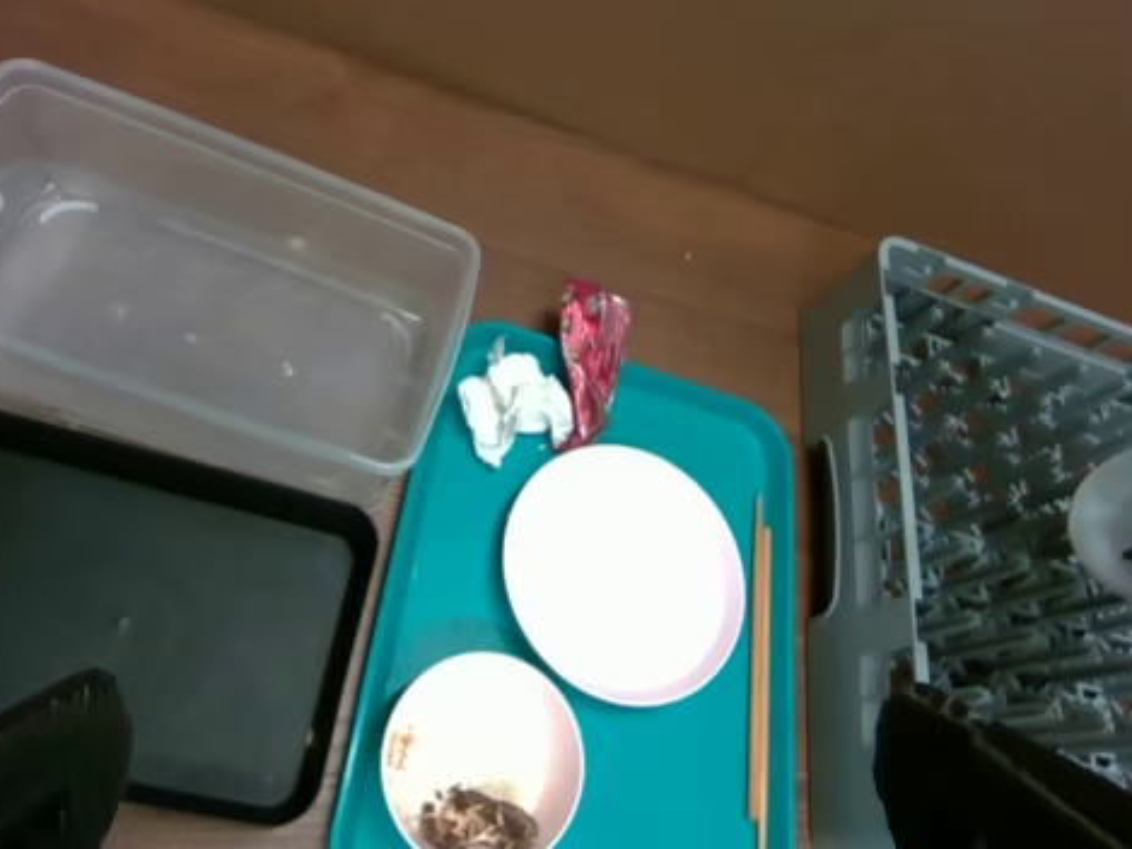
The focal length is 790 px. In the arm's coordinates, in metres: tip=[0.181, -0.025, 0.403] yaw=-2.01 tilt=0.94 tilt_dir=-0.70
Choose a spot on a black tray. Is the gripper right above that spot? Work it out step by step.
Black tray: at (104, 555)
Going straight down, the gripper lands at: (266, 779)
Gap right in the image ~ -0.111 m
Gap up in the image ~ 0.120 m
Image right, in the arm's axes = (cos(yaw), sin(yaw)) = (cos(-2.01), sin(-2.01)) = (-0.425, -0.905)
Image up, in the arm's axes = (-sin(yaw), cos(yaw)) = (0.905, -0.425)
Move = gap right * image right + gap up * image up = -0.111 * (-0.425, -0.905) + 0.120 * (0.905, -0.425) = (0.156, 0.049) m
Goal = tip + move = (0.181, -0.025) + (0.156, 0.049) = (0.337, 0.024) m
Length of the move = sqrt(0.156**2 + 0.049**2) = 0.164 m
Lined up (within 0.02 m)? 0.164 >= 0.02, so no
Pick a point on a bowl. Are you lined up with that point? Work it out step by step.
Bowl: at (481, 736)
Going straight down, the gripper lands at: (266, 779)
Gap right in the image ~ 0.124 m
Gap up in the image ~ 0.026 m
Image right, in the arm's axes = (cos(yaw), sin(yaw)) = (cos(-2.01), sin(-2.01)) = (-0.425, -0.905)
Image up, in the arm's axes = (-sin(yaw), cos(yaw)) = (0.905, -0.425)
Move = gap right * image right + gap up * image up = 0.124 * (-0.425, -0.905) + 0.026 * (0.905, -0.425) = (-0.029, -0.123) m
Goal = tip + move = (0.181, -0.025) + (-0.029, -0.123) = (0.152, -0.148) m
Length of the move = sqrt((-0.029)**2 + (-0.123)**2) = 0.126 m
Lined up (within 0.02 m)? 0.126 >= 0.02, so no
